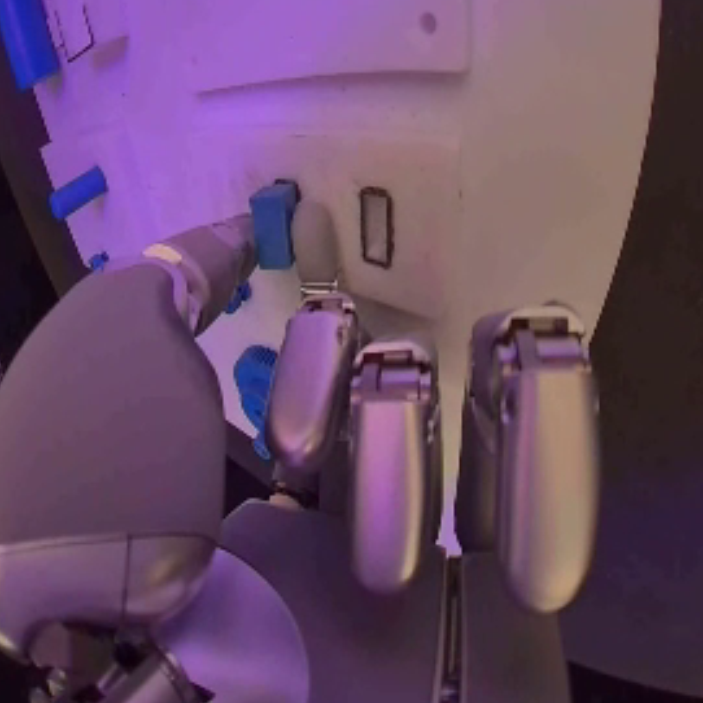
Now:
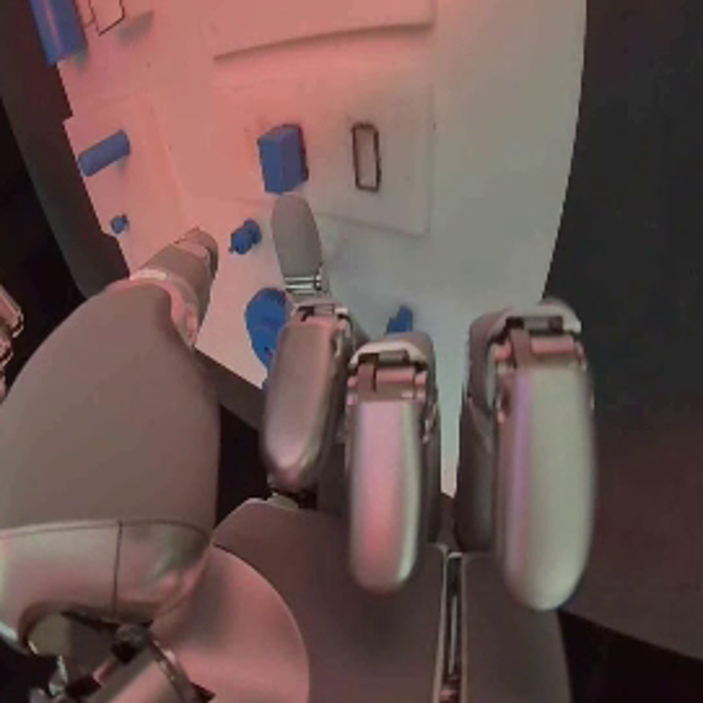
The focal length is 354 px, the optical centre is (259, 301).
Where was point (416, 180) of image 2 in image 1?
[435, 258]
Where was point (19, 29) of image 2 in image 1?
out of view
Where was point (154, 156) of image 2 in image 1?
[134, 198]
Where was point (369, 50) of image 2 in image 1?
[384, 98]
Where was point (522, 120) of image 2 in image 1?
[568, 198]
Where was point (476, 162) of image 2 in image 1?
[508, 241]
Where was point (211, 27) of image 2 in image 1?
[191, 59]
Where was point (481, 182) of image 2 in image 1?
[512, 264]
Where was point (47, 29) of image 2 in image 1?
[17, 54]
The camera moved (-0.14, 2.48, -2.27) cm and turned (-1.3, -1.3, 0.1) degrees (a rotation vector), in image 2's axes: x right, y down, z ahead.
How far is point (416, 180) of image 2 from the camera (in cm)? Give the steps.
Same point in image 1: (435, 258)
Lens distortion: too large to triangulate
Depth ≈ 13.0 cm
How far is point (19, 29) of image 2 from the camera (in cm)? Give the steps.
Same point in image 1: out of view, so can't triangulate
Depth ≈ 31.2 cm
